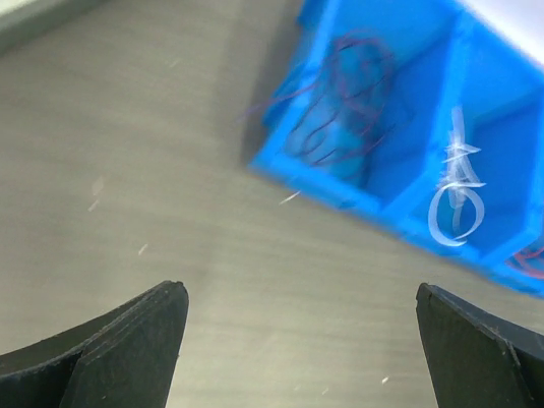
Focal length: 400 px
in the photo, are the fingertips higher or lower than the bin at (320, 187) lower
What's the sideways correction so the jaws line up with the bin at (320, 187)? 0.016 metres right
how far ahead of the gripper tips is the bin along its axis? 0.216 metres
